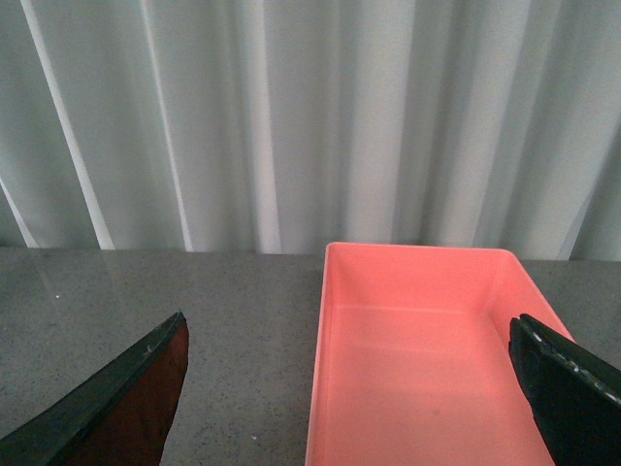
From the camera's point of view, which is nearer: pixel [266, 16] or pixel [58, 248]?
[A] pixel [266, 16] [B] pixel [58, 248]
[A] pixel [266, 16]
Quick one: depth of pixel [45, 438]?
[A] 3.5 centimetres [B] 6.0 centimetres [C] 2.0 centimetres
[B] 6.0 centimetres
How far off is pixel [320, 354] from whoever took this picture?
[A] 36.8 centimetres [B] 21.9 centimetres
[A] 36.8 centimetres
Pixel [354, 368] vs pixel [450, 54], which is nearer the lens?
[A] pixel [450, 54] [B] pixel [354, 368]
[B] pixel [354, 368]
